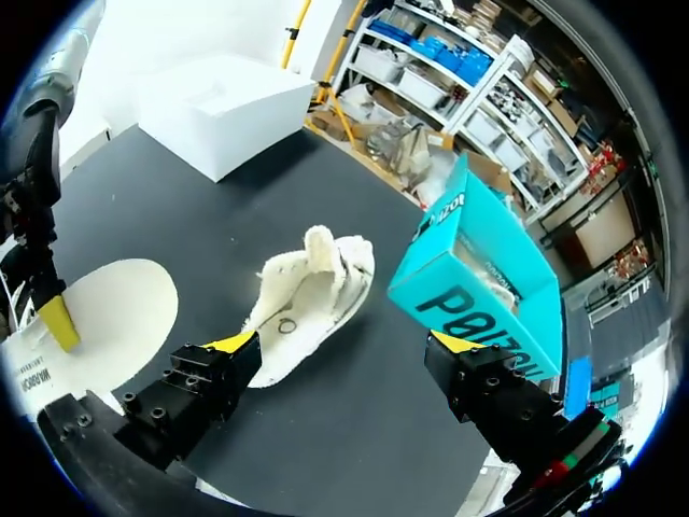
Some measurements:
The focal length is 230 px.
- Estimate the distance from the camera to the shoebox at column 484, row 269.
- 51.0 cm.
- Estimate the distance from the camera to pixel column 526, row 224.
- 174.2 cm.
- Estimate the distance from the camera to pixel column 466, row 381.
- 7.0 cm.
